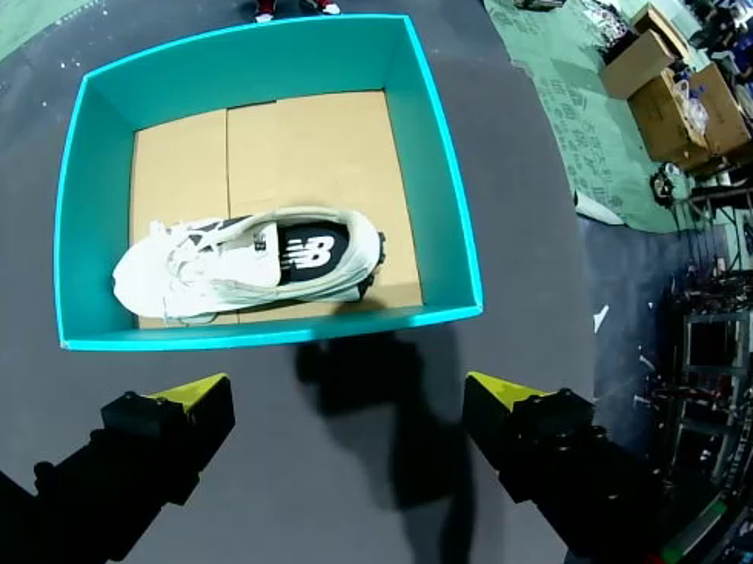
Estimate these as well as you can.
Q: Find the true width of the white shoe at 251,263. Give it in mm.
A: About 79 millimetres, judging by the image.
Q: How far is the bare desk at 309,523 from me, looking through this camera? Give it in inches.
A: About 12.7 inches from the camera.
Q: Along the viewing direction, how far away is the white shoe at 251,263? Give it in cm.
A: It's roughly 27.1 centimetres from the lens.
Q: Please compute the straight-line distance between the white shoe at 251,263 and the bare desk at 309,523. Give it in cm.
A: It comes to 34.4 centimetres.
